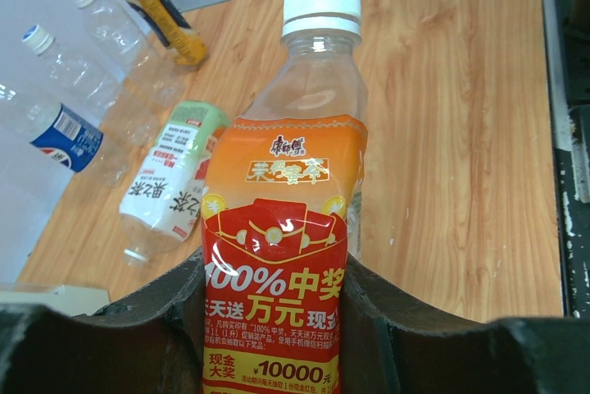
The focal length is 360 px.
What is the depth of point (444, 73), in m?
0.425
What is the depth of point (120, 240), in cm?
51.0
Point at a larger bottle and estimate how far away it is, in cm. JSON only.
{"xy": [286, 171], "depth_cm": 10.5}
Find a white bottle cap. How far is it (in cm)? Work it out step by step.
Location: (332, 20)
Endpoints: (283, 18), (360, 18)
Apparent span = 360 - 283 = 77 px
True span ≈ 2.9 cm
Depth = focal length × true span / apparent span = 360 × 2.9 / 77 = 13.6 cm
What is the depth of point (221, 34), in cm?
66.0
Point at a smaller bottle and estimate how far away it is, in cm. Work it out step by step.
Location: (28, 110)
Endpoints: (30, 143), (58, 101)
Apparent span = √((58 - 30)² + (143 - 101)²) = 50 px
True span ≈ 6.6 cm
Depth = focal length × true span / apparent span = 360 × 6.6 / 50 = 47.5 cm
